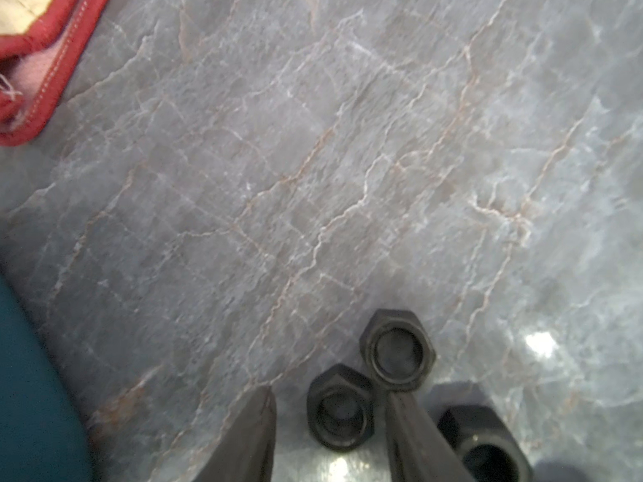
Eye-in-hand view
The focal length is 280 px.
The span of the black nut at x=341, y=391 from edge to edge is 0.9 inches.
The camera's distance to the teal storage box at x=1, y=433 comes out to 3.2 inches.
The distance from the teal storage box at x=1, y=433 to the black nut at x=341, y=391 is 3.9 inches.
